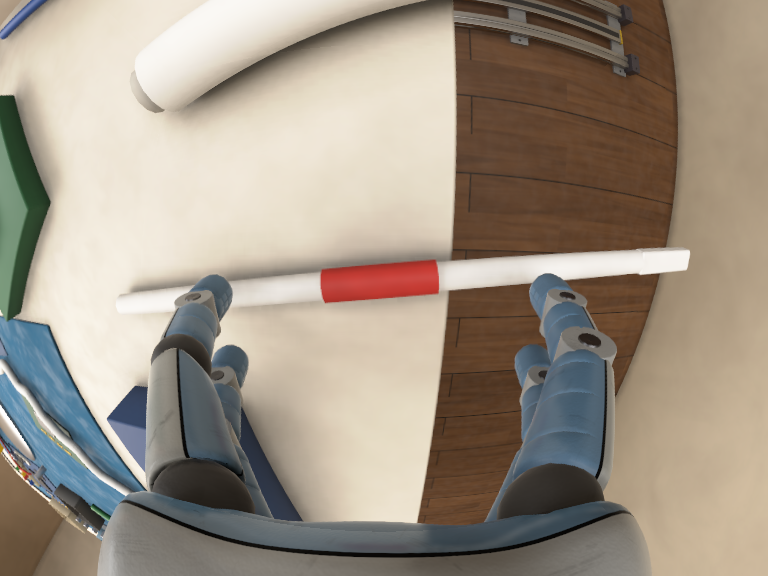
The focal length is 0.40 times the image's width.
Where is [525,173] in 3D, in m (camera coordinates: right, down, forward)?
(0.439, -0.355, 0.849)

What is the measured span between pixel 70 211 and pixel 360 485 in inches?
13.82

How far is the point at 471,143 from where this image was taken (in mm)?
821

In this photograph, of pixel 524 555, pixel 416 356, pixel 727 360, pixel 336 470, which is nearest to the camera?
pixel 524 555

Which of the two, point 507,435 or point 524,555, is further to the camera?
point 507,435

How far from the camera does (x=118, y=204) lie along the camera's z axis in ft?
0.500

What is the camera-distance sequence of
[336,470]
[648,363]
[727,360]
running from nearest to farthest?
1. [336,470]
2. [727,360]
3. [648,363]

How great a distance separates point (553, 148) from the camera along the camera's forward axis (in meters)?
0.813

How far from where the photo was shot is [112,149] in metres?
0.138

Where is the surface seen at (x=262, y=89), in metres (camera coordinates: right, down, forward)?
(-0.064, -0.105, 0.132)

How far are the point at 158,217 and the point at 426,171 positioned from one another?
166 millimetres

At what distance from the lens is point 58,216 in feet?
0.498

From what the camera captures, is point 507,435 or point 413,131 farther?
point 507,435

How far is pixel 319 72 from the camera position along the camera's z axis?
13.0 cm

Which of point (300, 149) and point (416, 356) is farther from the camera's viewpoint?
point (416, 356)

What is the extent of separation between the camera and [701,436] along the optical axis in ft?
2.035

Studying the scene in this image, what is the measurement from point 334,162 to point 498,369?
1.148 m

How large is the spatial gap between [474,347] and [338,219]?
1.020 metres

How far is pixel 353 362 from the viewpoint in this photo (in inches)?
7.67

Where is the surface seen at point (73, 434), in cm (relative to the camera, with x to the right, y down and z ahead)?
(-47.6, 22.5, 26.3)

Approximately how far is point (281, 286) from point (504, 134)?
0.897m

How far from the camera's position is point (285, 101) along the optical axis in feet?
0.445

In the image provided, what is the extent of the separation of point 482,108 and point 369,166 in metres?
0.839
